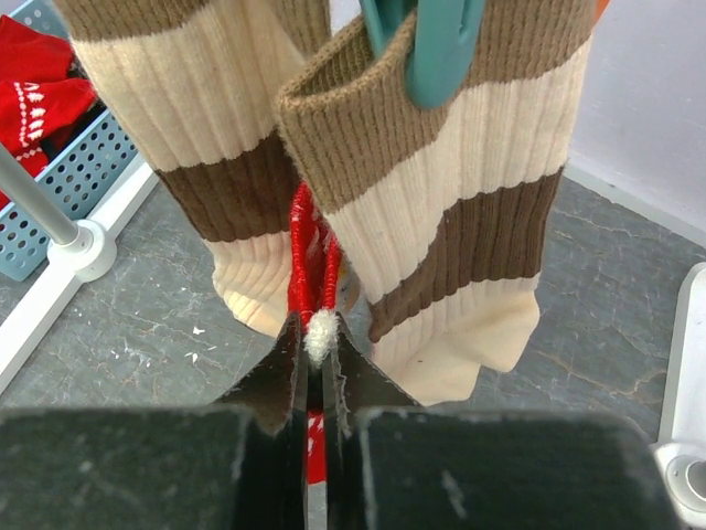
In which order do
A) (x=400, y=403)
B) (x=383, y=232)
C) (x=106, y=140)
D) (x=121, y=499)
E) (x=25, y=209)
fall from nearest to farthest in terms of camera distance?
(x=121, y=499), (x=400, y=403), (x=383, y=232), (x=25, y=209), (x=106, y=140)

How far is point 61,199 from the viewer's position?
445mm

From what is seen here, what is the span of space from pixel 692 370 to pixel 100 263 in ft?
1.707

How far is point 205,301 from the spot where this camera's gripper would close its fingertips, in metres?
0.320

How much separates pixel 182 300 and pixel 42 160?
189 millimetres

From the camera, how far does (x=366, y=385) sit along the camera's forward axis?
0.087 m

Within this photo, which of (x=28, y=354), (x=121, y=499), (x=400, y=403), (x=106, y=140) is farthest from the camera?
(x=106, y=140)

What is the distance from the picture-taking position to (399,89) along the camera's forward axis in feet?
0.284

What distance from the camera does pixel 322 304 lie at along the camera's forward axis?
131mm

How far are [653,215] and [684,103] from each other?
0.110 m

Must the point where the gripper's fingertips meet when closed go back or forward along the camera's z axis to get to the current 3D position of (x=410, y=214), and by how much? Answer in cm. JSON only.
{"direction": "back", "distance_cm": 3.7}

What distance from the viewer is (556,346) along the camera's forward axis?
0.420m

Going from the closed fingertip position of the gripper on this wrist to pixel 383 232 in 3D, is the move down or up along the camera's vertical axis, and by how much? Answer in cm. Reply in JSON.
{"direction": "up", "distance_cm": 2.5}

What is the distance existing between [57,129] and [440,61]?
46.8 cm

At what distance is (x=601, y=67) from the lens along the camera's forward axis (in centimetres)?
43.0

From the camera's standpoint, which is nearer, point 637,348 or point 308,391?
point 308,391

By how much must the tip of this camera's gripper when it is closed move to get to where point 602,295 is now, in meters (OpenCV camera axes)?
(0.234, 0.010, 0.291)

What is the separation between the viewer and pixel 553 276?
0.450 m

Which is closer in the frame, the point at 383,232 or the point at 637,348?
the point at 383,232

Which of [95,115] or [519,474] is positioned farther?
[95,115]

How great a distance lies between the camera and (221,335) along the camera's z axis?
0.426 meters

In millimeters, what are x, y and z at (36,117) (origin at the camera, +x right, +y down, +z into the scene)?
(-295, -138, 425)

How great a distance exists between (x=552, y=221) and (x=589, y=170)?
7.5cm

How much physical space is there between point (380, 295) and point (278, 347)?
33mm

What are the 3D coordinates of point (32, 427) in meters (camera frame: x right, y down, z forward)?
(-0.022, 0.011, 0.032)

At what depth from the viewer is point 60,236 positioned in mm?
409

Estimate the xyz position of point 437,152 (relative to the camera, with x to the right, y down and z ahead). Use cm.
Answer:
(1.8, -2.5, 10.7)
